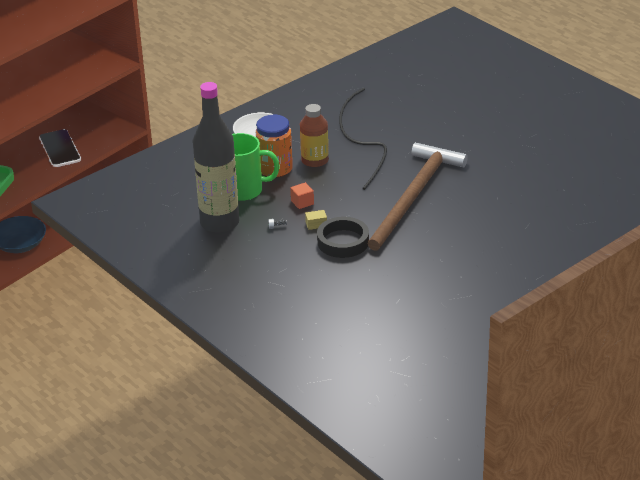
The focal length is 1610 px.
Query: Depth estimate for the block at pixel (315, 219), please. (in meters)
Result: Roughly 3.04 metres
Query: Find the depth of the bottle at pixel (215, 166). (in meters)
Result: Roughly 2.97 metres
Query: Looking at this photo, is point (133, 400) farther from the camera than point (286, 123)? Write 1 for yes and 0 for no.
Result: 1
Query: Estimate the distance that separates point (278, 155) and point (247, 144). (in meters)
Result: Roughly 0.07 metres
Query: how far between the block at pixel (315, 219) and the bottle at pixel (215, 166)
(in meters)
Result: Roughly 0.22 metres
